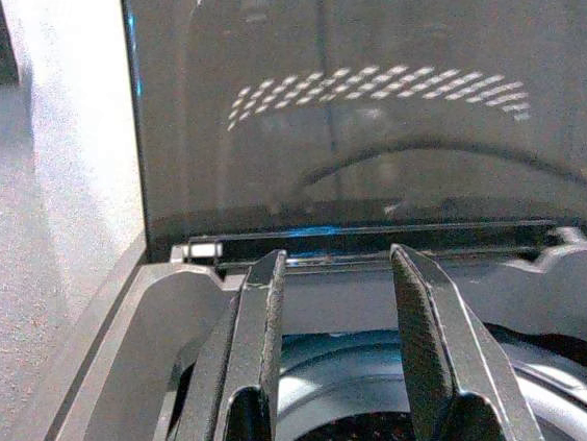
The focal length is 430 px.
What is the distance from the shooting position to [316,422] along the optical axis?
0.443m

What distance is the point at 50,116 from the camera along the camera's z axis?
0.493 meters

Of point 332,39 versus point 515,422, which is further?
point 332,39

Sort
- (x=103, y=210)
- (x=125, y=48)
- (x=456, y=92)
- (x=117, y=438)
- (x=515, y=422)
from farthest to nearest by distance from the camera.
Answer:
(x=103, y=210)
(x=456, y=92)
(x=125, y=48)
(x=117, y=438)
(x=515, y=422)

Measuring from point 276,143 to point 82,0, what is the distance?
29.8 cm

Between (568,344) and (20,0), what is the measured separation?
0.655 meters

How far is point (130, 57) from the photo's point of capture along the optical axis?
31.9 centimetres

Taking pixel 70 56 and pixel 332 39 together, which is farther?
pixel 70 56

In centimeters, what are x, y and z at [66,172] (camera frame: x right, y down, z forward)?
(-28.3, -6.0, 51.8)

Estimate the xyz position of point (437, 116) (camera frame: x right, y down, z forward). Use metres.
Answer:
(0.126, -0.091, 0.369)

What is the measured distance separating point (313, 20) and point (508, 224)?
0.252 meters

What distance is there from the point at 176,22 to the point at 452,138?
0.824 feet

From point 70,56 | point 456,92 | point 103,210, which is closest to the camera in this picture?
point 456,92

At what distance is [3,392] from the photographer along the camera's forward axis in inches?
16.63

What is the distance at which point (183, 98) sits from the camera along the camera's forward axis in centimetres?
33.7

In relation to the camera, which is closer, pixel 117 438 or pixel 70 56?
pixel 117 438

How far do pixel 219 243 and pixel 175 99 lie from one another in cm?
12.5

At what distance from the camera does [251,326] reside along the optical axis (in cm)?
7.8

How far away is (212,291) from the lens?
1.131 feet

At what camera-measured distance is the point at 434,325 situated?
0.079m

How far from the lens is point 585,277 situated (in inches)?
14.63

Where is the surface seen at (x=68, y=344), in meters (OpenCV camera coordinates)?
(-0.139, 0.076, 0.259)

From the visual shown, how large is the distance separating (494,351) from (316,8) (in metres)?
0.317
